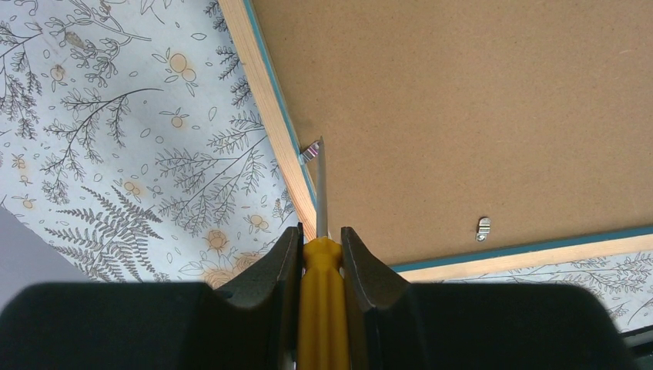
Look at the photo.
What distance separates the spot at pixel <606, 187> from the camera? 22.6 centimeters
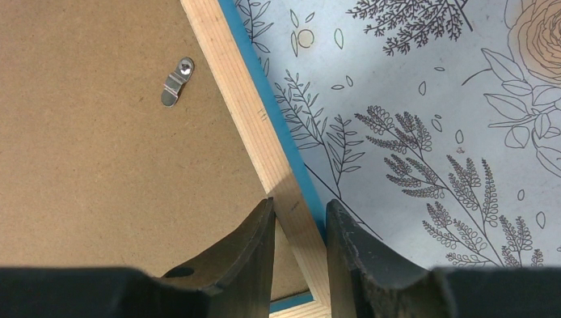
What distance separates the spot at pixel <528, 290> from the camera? 3.0 centimeters
